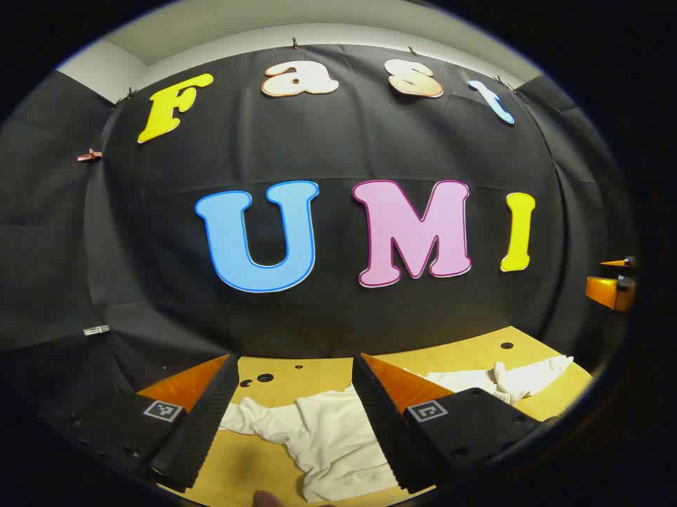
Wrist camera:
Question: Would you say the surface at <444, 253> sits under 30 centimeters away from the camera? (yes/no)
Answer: No.

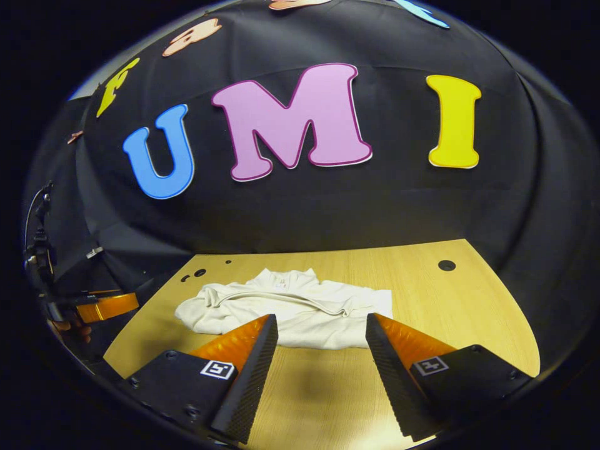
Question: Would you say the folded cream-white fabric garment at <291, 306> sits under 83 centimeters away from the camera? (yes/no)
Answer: Yes.

